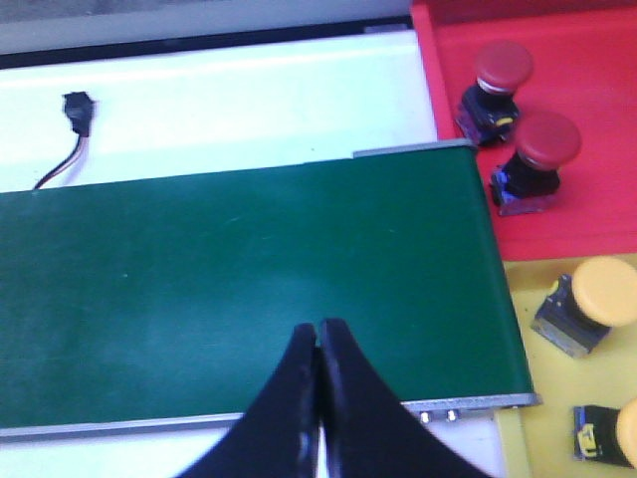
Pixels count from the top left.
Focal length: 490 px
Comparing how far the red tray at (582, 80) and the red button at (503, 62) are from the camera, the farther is the red tray.
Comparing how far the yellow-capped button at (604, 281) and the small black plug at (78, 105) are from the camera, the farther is the small black plug.
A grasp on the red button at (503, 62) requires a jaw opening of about 37 mm.
